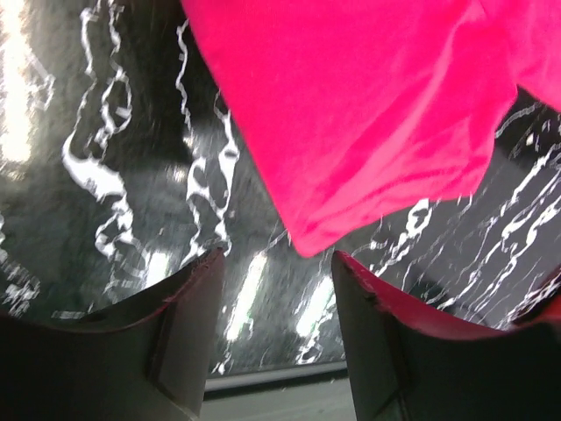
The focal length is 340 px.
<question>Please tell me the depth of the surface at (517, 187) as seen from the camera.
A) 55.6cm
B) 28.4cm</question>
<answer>B)</answer>
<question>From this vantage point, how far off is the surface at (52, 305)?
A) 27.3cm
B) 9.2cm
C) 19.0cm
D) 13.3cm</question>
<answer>C)</answer>
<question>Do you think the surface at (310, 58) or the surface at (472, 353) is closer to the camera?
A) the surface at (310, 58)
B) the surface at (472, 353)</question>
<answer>B)</answer>
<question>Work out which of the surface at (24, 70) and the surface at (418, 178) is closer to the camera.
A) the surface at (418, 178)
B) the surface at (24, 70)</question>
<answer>B)</answer>
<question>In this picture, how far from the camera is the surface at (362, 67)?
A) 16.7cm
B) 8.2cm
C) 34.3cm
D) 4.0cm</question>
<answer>A)</answer>
